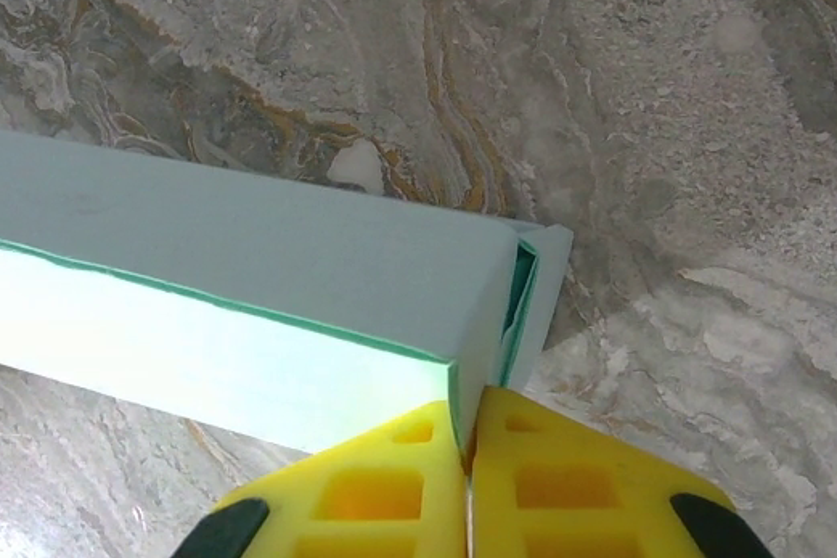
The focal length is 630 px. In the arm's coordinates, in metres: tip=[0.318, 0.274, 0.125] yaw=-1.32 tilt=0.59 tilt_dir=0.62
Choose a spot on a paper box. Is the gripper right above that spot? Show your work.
Paper box: pixel (275, 311)
Spot straight below the gripper: (547, 336)
Offset right in the picture ≈ -0.025 m
Offset up in the picture ≈ 0.019 m
Picture right, in the arm's axes = (cos(yaw), sin(yaw)) = (cos(-1.32), sin(-1.32)) = (0.248, -0.969)
Picture up, in the arm's axes = (-sin(yaw), cos(yaw)) = (0.969, 0.248)
Move = offset right × picture right + offset up × picture up = -0.025 × (0.248, -0.969) + 0.019 × (0.969, 0.248) = (0.012, 0.029) m
Goal = tip + move = (0.318, 0.274) + (0.012, 0.029) = (0.330, 0.303) m
Distance to move = √(0.012² + 0.029²) = 0.031 m
Lined up (within 0.02 m)? 0.031 ≥ 0.02, so no
